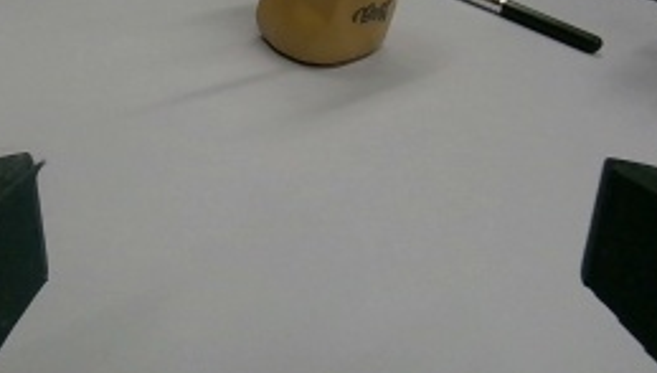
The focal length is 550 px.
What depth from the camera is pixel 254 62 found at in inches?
12.29

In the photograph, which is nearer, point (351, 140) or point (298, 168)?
point (298, 168)

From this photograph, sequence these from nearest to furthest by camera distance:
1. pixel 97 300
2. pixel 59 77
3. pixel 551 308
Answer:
pixel 97 300, pixel 551 308, pixel 59 77

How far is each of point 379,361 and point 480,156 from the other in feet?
0.443

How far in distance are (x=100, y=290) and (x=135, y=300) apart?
1.2 cm

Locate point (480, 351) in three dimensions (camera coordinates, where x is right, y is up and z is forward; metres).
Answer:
(0.048, -0.053, 0.189)

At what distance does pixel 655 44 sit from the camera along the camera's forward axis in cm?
44.1

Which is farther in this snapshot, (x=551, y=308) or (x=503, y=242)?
(x=503, y=242)

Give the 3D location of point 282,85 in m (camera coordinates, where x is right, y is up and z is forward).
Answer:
(-0.025, 0.055, 0.297)

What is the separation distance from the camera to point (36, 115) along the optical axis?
236 mm

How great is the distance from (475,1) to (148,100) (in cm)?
28.8

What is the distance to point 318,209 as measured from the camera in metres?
0.226

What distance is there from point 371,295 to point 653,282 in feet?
0.394

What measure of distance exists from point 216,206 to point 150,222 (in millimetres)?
27

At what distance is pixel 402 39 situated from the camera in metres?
0.371

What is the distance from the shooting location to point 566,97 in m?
0.345

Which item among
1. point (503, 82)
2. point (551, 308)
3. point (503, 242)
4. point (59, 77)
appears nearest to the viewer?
point (551, 308)

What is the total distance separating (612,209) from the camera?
0.292ft

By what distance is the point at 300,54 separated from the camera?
1.021ft

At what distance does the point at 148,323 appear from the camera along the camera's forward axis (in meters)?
0.169

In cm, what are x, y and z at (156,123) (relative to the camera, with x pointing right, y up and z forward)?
(-8.1, 3.0, 24.9)

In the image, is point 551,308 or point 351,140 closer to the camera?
point 551,308

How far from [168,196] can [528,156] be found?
17.8cm
